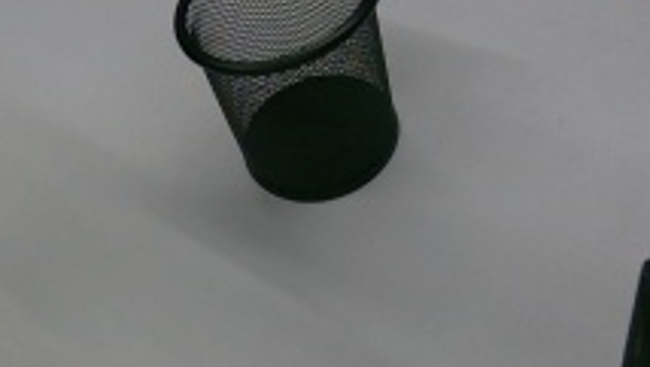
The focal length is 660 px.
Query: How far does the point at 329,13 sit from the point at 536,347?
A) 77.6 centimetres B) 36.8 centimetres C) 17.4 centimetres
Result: C)
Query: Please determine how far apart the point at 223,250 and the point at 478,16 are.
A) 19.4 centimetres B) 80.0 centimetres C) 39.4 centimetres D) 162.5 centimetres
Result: A)
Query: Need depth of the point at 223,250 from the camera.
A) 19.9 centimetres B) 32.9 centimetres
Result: B)
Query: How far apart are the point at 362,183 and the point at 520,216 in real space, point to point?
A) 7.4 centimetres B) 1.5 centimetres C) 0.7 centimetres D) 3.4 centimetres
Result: A)
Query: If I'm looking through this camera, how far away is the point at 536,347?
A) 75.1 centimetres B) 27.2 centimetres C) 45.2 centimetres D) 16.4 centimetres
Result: B)
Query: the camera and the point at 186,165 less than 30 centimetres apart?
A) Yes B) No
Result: B)
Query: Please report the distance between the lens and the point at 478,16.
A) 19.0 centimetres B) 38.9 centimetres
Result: B)
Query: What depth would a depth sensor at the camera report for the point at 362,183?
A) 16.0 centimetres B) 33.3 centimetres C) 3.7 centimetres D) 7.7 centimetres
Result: B)
